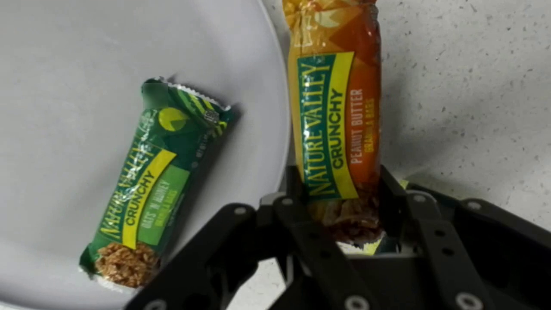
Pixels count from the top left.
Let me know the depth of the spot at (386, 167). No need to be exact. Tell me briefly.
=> 0.21m from the camera.
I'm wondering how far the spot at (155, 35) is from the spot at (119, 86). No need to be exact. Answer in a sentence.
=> It comes to 0.04m.
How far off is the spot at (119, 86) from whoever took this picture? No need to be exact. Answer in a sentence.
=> It's about 0.19m away.
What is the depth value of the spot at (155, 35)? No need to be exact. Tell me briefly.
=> About 0.18m.
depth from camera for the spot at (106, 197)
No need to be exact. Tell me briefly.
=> Looks like 0.20m.
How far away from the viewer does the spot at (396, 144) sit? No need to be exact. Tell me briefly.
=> Close to 0.21m.
